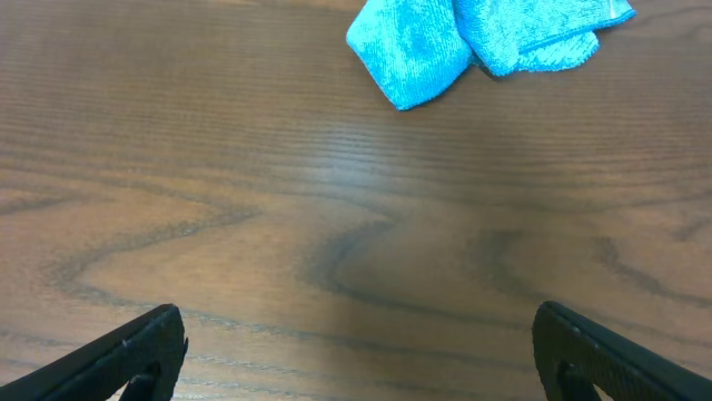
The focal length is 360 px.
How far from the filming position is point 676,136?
0.830ft

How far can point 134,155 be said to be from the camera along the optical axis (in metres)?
0.227

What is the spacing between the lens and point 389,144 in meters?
0.239

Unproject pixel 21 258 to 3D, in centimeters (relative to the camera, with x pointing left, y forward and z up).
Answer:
(18.3, 19.8, -3.3)

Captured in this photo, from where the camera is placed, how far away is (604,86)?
269 millimetres

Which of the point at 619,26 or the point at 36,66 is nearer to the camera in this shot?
the point at 36,66

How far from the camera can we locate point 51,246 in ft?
0.659

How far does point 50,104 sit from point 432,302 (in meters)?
0.278

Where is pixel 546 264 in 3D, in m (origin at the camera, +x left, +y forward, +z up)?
(-0.113, 0.210, -0.038)

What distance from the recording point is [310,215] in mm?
216

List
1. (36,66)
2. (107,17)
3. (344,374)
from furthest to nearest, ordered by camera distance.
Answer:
(107,17), (36,66), (344,374)

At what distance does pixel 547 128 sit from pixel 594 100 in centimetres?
4.9

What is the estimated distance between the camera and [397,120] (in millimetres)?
247

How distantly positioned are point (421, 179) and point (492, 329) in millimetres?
95

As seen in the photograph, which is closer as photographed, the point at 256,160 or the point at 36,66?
the point at 256,160

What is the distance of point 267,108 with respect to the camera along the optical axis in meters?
0.246

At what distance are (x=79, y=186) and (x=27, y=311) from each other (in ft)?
0.238

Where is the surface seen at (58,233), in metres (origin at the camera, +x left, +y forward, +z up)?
(0.168, 0.204, -0.020)

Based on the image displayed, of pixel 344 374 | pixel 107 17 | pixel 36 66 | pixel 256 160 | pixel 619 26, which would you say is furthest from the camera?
pixel 619 26

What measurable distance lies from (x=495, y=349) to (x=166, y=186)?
0.690 ft

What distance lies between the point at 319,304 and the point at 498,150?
6.02 inches

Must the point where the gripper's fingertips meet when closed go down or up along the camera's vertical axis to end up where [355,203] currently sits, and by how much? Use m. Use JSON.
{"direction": "up", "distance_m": 0.032}

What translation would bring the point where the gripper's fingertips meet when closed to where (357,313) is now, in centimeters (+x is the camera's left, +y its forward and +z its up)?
(-0.3, 9.9, -2.7)

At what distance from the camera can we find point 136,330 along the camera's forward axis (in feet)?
0.251

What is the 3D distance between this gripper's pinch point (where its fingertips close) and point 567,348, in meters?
0.051

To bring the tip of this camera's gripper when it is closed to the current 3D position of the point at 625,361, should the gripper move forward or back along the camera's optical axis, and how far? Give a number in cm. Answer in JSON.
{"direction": "back", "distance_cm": 3.1}

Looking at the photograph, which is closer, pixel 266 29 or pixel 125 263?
pixel 125 263
